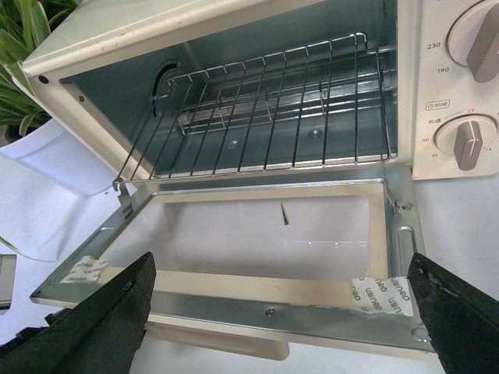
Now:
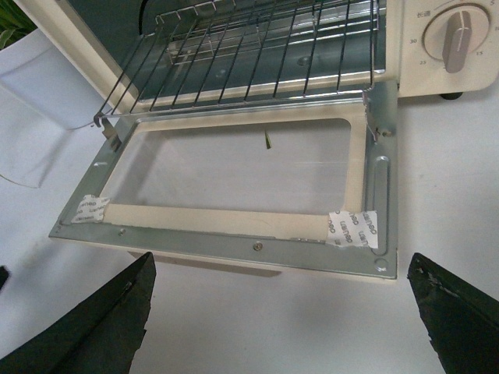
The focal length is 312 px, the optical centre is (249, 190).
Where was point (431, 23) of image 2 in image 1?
[442, 127]
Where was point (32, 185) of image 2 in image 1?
[50, 258]
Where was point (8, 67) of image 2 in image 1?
[28, 150]
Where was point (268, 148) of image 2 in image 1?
[286, 224]
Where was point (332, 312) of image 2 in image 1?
out of view
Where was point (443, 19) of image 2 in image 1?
[453, 125]
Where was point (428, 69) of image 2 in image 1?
[441, 161]
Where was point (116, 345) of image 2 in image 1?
on the gripper
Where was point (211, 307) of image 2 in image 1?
out of view
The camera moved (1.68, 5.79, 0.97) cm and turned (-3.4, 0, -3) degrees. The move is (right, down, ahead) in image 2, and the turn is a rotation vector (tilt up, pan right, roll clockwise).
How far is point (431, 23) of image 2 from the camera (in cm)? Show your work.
In image 1: (442, 127)
Lens distortion: small
Without the rotation = (442, 127) rotated by (3.4, 0, 3) degrees = (448, 118)
Disparity in y = 118 − 23 = 95 px
Pixels from centre = 118 − 190 = -72 px
Depth = (focal length × move down − pixels from centre × move ahead) / disparity = (312 × 5.79 − (-72) × 0.97) / 95 = (1806.48 − (-69.84)) / 95 = 1876.32 / 95 = 19.8 cm
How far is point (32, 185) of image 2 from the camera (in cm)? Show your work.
In image 1: (50, 258)
Lens distortion: small
Without the rotation = (50, 258) rotated by (3.4, 0, 3) degrees = (49, 228)
Disparity in y = 228 − 185 = 43 px
Pixels from centre = 228 − 190 = 38 px
Depth = (focal length × move down − pixels from centre × move ahead) / disparity = (312 × 5.79 − 38 × 0.97) / 43 = (1806.48 − 36.86) / 43 = 1769.62 / 43 = 41.2 cm
